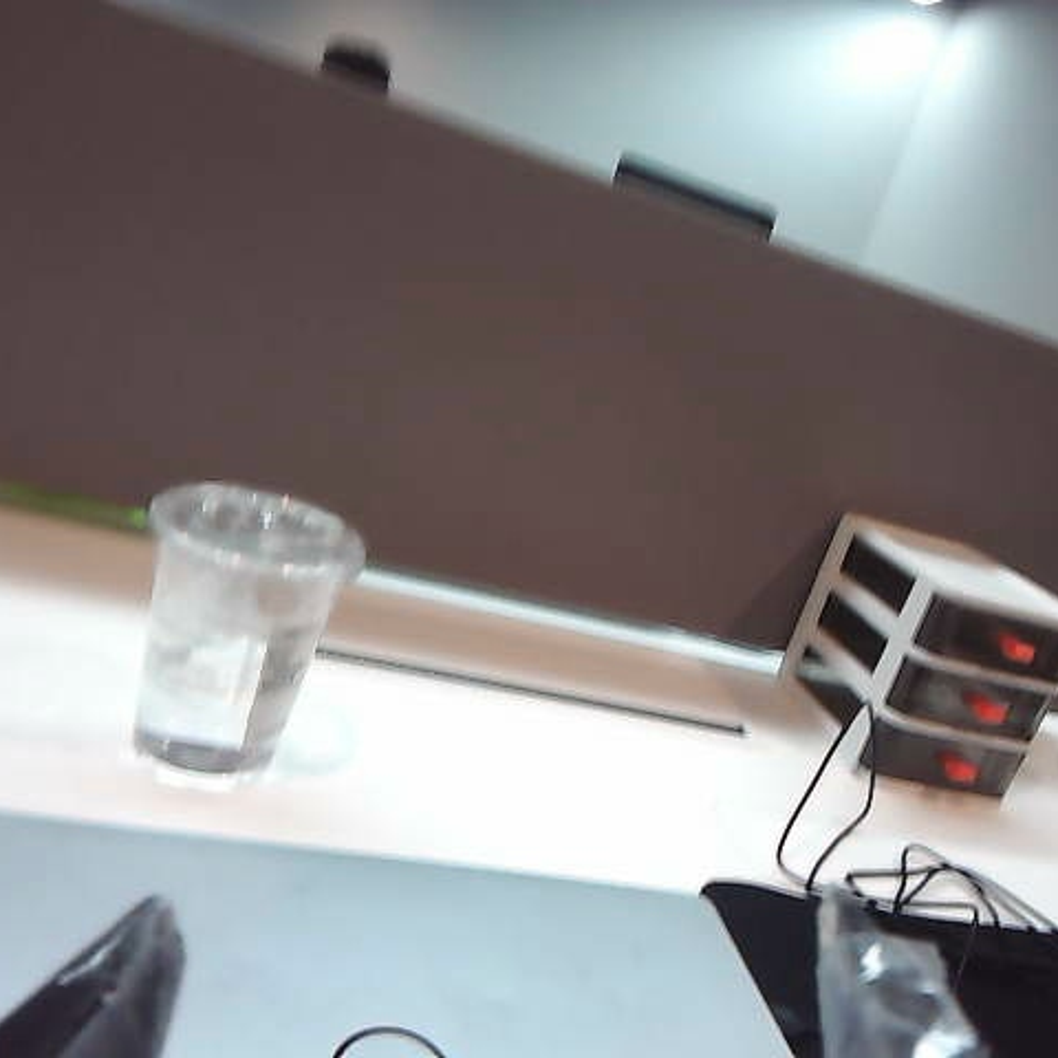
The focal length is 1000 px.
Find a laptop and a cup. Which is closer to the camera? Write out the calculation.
Laptop: pixel (307, 946), depth ≈ 36.9 cm
Cup: pixel (254, 567), depth ≈ 43.5 cm
Comparison: 36.9 < 43.5
Answer: laptop
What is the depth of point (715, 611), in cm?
83.6
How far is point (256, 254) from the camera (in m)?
0.663
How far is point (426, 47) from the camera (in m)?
2.625
